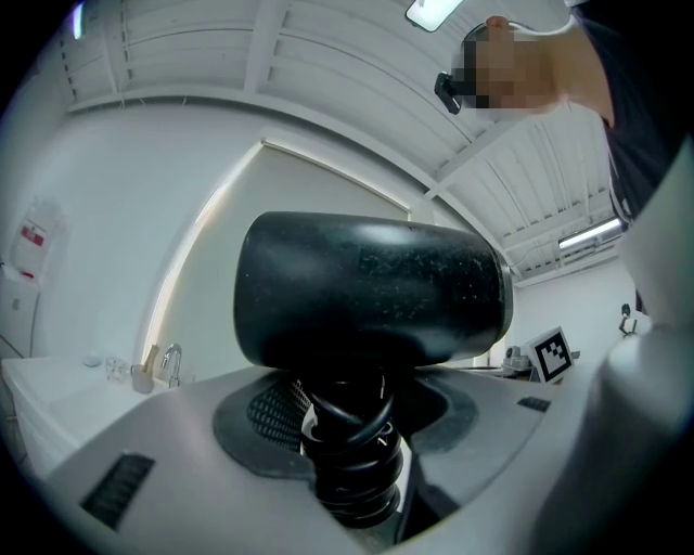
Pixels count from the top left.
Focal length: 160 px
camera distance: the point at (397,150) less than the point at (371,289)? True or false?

False

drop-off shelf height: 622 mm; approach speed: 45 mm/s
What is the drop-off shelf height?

622 mm

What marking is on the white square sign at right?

It has a black and white blocky pattern like a fiducial marker.

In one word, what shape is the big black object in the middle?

Cylindrical

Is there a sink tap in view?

Yes, at the left.

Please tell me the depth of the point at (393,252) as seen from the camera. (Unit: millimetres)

About 71mm from the camera.

